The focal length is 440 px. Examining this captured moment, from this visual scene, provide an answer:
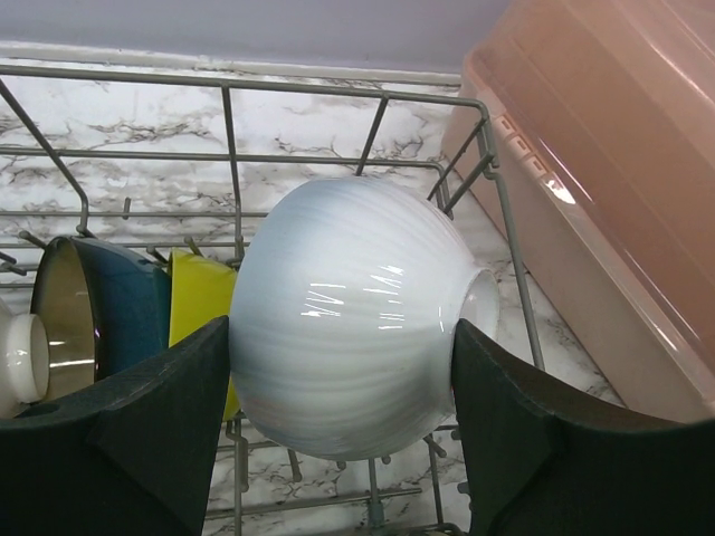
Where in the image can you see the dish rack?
[229,145]

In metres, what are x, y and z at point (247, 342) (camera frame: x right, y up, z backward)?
(-0.036, -0.022, -0.140)

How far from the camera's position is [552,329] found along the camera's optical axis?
1.322ft

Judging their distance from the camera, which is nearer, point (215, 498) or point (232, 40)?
point (215, 498)

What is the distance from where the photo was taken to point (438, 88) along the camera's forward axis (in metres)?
0.484

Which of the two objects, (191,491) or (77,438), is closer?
(77,438)

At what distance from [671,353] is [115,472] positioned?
1.078 ft

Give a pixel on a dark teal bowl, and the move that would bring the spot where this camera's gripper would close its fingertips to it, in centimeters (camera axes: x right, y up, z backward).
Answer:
(112, 308), offset (-10.4, 0.3, -4.4)

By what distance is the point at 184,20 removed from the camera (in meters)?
0.409

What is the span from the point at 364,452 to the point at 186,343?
7.2 cm

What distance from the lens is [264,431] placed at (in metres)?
0.155

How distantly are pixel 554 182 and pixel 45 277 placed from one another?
0.337 metres

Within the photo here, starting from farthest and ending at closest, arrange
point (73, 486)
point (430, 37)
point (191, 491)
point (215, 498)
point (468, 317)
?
point (430, 37)
point (215, 498)
point (468, 317)
point (191, 491)
point (73, 486)

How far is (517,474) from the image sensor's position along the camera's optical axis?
82 mm

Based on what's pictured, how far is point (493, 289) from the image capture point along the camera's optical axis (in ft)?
0.548

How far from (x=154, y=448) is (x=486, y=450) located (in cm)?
7.4

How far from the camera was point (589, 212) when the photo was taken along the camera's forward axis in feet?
1.015

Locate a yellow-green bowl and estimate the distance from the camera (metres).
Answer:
[200, 304], 0.223 metres

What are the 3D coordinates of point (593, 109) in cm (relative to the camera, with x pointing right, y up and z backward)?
(15.0, 10.5, -27.9)

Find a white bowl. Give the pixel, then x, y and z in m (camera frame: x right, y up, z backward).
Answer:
[352,313], at (-0.003, -0.012, -0.133)

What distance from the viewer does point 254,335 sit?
13.8cm
